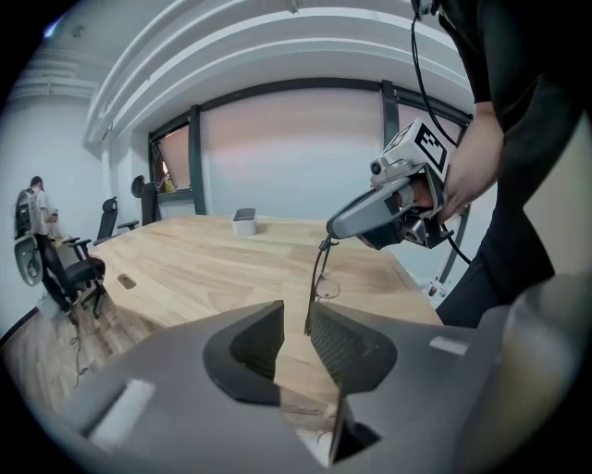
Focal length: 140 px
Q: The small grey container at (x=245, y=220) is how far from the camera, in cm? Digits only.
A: 57.5
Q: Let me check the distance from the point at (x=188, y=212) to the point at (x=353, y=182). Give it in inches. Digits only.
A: 72.2
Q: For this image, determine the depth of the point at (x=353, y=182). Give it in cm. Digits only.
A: 102.5
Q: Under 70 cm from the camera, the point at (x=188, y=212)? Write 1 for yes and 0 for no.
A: 0
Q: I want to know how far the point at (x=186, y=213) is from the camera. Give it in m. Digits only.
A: 1.468
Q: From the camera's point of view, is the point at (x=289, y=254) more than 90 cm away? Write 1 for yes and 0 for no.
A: 0
